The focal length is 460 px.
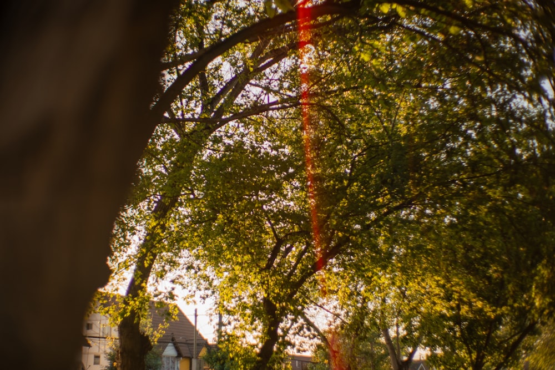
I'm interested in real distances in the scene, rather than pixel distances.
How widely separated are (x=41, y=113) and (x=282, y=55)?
11.3 meters

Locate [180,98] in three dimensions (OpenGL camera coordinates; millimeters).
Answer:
(-2579, 2292, -12297)

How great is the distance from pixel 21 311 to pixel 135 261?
1242 centimetres

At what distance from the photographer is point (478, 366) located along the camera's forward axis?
1436 cm

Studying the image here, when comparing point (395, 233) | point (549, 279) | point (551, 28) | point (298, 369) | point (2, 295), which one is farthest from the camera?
point (298, 369)

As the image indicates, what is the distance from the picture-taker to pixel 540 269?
746cm

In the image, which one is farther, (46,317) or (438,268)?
(438,268)

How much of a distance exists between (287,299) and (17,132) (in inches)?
438

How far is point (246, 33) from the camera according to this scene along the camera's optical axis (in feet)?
18.0

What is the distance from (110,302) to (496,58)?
1373 cm

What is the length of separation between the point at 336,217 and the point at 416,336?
6.64 metres

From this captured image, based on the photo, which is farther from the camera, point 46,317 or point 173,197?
point 173,197

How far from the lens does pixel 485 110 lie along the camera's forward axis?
8.52m

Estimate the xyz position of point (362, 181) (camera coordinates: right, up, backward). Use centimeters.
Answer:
(198, 9, -1079)

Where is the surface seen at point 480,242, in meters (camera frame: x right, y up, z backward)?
(4.53, -1.27, -10.34)

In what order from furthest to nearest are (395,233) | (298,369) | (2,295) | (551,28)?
(298,369)
(395,233)
(551,28)
(2,295)

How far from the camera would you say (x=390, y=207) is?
1056 cm

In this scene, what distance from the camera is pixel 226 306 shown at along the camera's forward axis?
13836mm

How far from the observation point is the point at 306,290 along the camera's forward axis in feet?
46.6

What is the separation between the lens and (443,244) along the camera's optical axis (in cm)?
1110

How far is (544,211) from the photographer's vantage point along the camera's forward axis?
6793 mm

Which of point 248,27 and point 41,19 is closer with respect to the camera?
point 41,19

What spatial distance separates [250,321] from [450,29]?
9187 mm
